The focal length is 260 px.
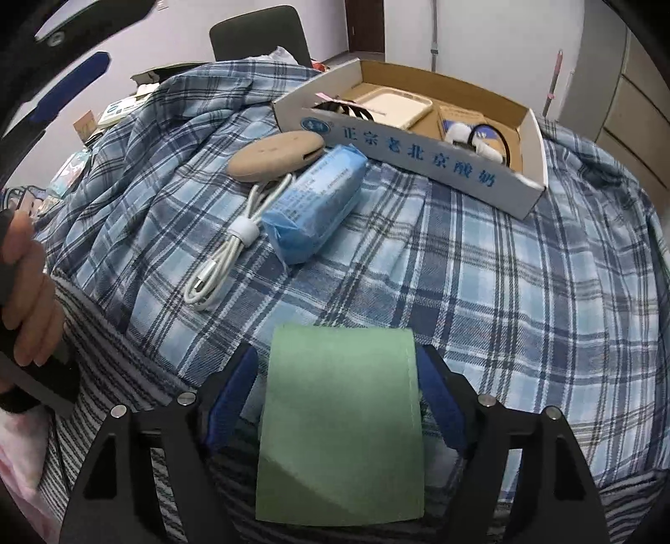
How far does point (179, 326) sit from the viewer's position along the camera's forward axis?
0.14 m

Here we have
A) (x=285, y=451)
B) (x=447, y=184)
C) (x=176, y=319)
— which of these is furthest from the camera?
(x=447, y=184)

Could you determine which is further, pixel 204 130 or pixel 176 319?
pixel 204 130

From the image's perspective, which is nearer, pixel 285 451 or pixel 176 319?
pixel 285 451

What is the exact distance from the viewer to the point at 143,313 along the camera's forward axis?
0.469 feet

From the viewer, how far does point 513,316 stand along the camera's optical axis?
0.12 meters

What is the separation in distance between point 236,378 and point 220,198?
0.16 metres

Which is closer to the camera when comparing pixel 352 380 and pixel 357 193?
pixel 352 380

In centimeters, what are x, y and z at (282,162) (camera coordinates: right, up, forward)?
(-3.5, 8.0, 16.1)

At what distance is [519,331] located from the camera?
0.392ft

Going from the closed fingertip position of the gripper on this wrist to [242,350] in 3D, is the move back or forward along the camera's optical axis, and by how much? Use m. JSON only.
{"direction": "back", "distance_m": 0.029}

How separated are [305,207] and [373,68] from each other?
0.957 ft

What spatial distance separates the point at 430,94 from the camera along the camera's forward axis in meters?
0.25

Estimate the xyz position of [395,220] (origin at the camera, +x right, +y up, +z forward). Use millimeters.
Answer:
(40, 39, 162)

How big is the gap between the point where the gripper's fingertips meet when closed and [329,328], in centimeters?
1.7

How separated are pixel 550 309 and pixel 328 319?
5.75 inches

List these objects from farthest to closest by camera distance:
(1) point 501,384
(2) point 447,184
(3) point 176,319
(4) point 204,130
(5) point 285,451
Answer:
1. (4) point 204,130
2. (2) point 447,184
3. (3) point 176,319
4. (1) point 501,384
5. (5) point 285,451

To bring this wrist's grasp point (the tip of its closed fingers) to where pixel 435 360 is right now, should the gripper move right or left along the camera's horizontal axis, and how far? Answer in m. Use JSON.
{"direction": "right", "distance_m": 0.040}

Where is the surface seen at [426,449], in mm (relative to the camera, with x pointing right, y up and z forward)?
(45, -82, 98)

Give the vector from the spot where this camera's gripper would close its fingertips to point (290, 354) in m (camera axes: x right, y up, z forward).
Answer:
(-0.020, 0.004, -0.020)

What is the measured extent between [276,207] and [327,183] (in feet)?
0.10

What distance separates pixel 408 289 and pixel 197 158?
0.25 metres

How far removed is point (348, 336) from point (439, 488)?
9.3 centimetres

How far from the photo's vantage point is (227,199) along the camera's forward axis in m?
0.19

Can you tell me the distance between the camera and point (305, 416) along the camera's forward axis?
0.298 feet

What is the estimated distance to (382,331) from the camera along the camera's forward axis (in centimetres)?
11.5

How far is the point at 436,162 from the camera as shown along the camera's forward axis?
16.4 centimetres
